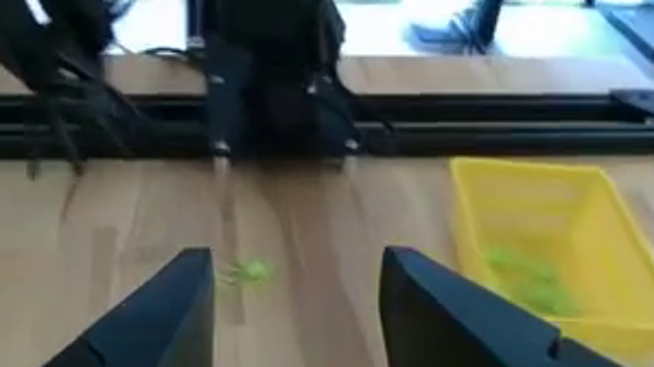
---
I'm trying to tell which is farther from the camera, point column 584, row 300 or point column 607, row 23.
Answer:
Point column 607, row 23 is deeper.
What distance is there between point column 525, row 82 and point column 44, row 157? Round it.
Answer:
They're about 19 inches apart.
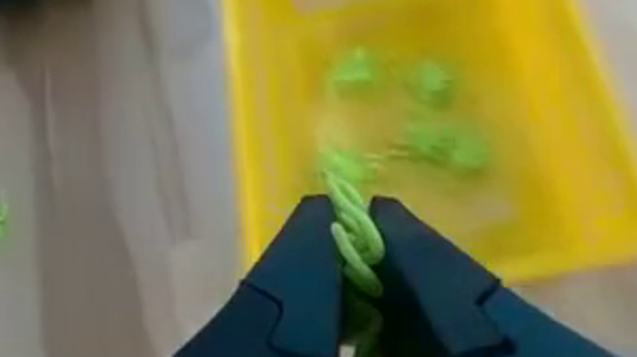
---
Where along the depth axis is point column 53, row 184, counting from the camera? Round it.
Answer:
I'd say 12 inches.
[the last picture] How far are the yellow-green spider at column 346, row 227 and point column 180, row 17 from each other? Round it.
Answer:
I'd say 10 inches.
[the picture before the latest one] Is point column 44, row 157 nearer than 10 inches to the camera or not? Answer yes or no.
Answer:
No
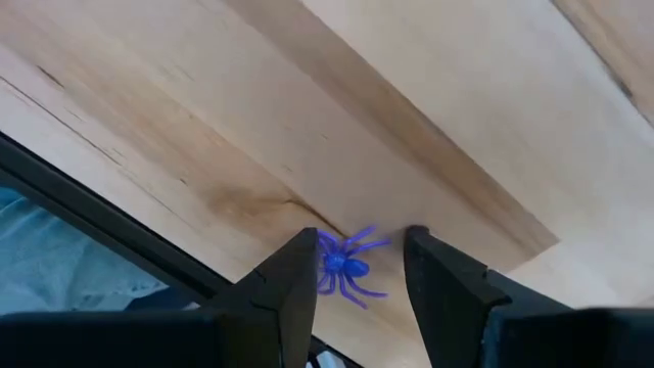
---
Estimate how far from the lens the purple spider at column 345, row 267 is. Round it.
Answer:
The purple spider at column 345, row 267 sits about 5 inches away.
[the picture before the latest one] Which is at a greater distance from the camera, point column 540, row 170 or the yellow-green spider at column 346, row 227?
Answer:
Probably point column 540, row 170.
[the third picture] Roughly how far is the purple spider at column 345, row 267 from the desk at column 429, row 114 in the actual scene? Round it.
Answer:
Approximately 2 inches.
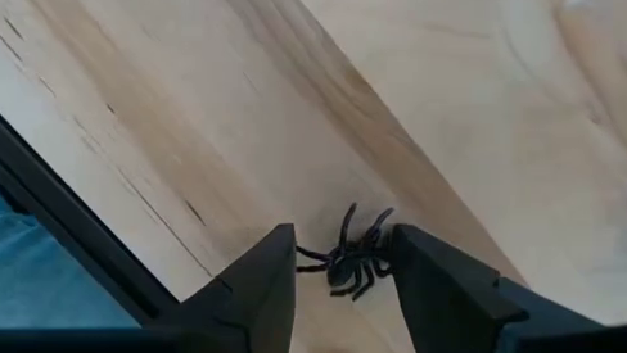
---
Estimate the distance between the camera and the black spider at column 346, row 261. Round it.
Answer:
That's 5 inches.
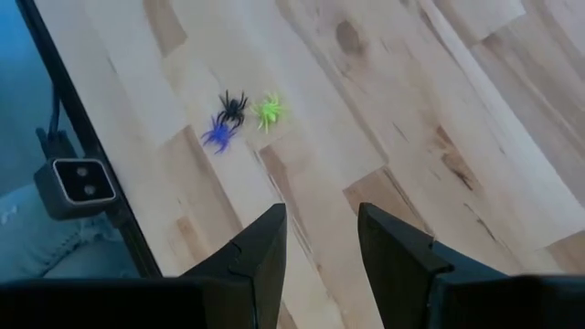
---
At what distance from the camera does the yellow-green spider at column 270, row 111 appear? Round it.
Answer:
About 10 inches.
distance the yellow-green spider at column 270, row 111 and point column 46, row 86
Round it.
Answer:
Roughly 10 inches in a straight line.
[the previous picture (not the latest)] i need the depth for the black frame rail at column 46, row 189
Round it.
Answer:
It's 5 inches away.
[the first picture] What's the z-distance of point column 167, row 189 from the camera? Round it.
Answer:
Roughly 22 inches.
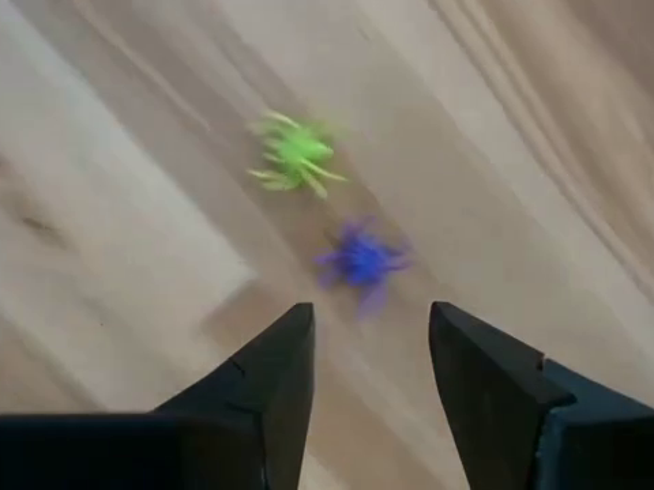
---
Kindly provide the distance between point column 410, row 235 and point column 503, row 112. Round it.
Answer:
2 inches or so.
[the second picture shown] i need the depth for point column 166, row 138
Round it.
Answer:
Close to 12 inches.
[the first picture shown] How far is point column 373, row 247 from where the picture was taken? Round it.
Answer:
Point column 373, row 247 sits about 21 inches away.
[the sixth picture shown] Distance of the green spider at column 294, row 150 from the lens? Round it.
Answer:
Maybe 6 inches.
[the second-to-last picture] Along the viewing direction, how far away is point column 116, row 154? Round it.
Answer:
Depth: 12 inches.
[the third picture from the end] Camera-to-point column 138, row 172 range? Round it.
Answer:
It's roughly 5 inches from the lens.
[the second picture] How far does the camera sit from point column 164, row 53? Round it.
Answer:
I'd estimate 12 inches.
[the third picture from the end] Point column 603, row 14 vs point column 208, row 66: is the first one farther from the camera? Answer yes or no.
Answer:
No
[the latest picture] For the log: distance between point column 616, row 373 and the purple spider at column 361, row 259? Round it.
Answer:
Around 4 inches.
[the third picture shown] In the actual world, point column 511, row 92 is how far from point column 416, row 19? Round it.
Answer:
Around 1 inch.
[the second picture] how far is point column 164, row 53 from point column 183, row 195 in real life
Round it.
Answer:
About 3 inches apart.
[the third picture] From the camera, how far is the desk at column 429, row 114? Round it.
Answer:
It's roughly 3 inches from the lens.
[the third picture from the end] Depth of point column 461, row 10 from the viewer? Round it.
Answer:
The depth is 3 inches.
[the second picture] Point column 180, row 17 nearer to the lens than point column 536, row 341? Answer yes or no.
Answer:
No
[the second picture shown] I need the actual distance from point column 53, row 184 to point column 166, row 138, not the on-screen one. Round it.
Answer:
Around 2 inches, point to point.
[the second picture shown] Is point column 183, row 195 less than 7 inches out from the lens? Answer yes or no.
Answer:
No
